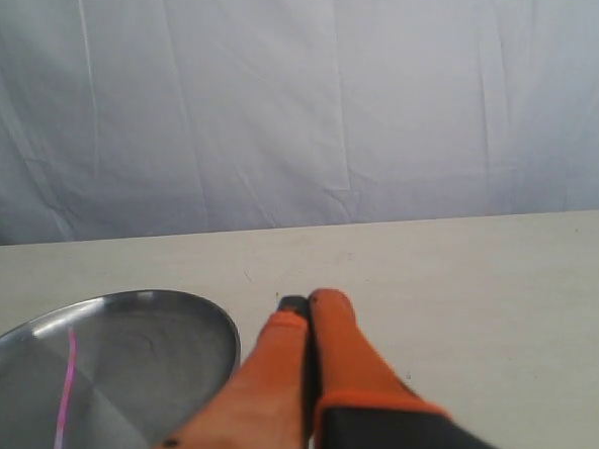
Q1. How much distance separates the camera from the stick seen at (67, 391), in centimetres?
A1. About 43.9 centimetres.

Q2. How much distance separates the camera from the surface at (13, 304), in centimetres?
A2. About 57.8 centimetres.

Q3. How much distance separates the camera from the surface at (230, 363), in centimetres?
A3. About 44.5 centimetres.

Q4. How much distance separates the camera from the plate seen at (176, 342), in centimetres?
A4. About 48.5 centimetres.

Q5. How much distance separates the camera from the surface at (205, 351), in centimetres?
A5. About 46.9 centimetres.

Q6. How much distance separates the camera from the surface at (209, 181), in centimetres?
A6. About 73.0 centimetres.

